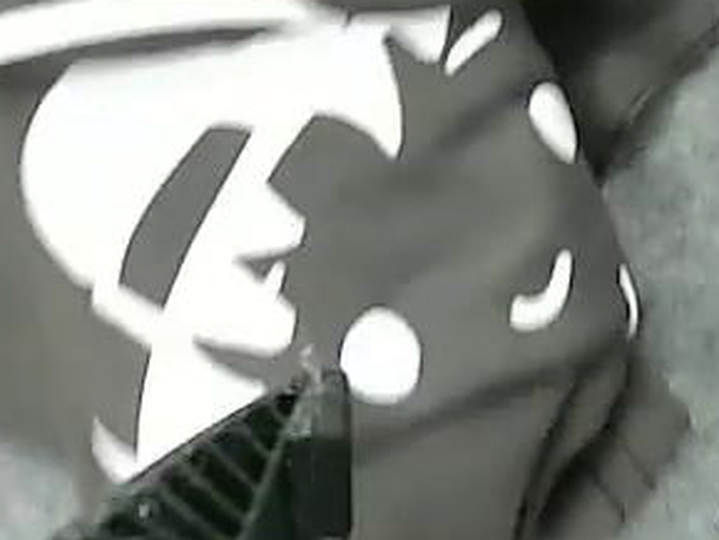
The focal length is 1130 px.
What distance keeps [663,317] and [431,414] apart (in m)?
0.05

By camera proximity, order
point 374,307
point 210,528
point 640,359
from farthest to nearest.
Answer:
point 640,359, point 374,307, point 210,528

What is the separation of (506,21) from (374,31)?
0.02m

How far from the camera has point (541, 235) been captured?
6.02 inches

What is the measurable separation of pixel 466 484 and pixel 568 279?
0.03 meters

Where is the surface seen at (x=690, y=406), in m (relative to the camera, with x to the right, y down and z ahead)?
(0.054, 0.022, 0.186)

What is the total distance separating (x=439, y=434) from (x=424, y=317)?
0.053ft

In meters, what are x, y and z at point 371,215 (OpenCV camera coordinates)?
(0.002, -0.007, 0.154)

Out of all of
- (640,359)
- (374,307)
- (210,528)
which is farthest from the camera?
(640,359)

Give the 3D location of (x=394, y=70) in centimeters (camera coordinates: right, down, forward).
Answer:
(0.5, -2.7, 15.5)

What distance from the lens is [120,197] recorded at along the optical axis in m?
0.16

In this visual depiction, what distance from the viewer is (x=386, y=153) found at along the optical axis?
0.15 meters

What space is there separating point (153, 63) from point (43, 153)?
21 millimetres

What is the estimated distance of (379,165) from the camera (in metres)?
0.15

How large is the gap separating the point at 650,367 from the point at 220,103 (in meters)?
0.08

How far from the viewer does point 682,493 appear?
0.19 m

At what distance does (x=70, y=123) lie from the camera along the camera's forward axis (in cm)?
16.1

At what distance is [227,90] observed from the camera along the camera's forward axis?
157 millimetres

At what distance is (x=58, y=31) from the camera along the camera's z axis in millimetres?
157

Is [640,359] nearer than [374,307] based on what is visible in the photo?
No

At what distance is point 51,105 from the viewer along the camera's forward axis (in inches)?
6.35

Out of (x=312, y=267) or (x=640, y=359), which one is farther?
(x=640, y=359)
